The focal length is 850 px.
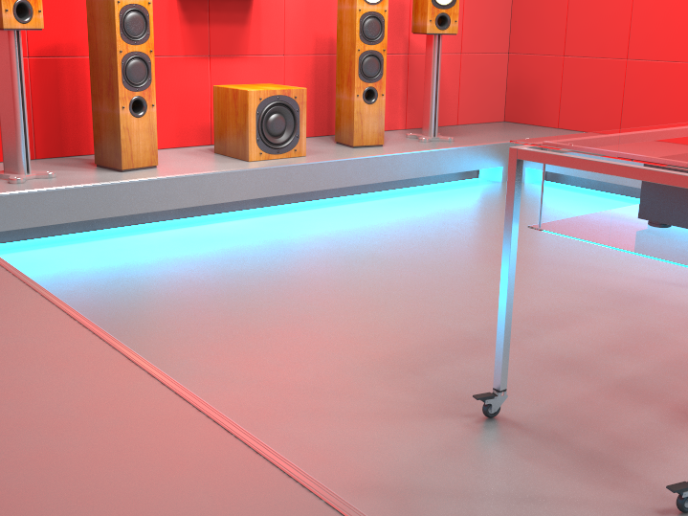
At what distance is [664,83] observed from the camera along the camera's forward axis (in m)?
5.28

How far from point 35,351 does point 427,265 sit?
1.90 meters

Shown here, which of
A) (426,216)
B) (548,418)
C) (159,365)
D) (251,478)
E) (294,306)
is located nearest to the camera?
(251,478)

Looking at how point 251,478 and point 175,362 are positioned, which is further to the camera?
point 175,362

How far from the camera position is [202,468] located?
1364mm

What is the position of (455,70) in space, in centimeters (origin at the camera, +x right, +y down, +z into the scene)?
(78, -131, 591)

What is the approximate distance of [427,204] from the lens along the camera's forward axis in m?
4.59

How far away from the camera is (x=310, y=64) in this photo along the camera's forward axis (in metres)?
5.14

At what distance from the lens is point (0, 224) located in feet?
11.2

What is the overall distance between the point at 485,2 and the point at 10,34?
11.5 feet

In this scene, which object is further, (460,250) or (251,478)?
(460,250)

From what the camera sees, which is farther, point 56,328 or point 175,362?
point 175,362

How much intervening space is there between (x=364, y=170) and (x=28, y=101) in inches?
68.1

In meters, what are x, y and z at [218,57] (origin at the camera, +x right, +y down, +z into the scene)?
(-0.70, -1.12, 4.74)

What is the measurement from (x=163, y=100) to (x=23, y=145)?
1065mm

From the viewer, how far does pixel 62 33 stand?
13.7 feet

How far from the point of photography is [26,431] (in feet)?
4.84

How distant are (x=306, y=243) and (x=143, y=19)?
1275 mm

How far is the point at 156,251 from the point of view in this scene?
3562 mm

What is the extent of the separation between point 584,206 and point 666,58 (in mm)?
1332

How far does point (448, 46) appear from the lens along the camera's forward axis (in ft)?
19.1

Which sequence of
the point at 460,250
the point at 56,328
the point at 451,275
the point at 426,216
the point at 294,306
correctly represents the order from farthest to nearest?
1. the point at 426,216
2. the point at 460,250
3. the point at 451,275
4. the point at 294,306
5. the point at 56,328

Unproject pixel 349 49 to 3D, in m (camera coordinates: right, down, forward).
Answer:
(0.03, -1.17, 4.75)
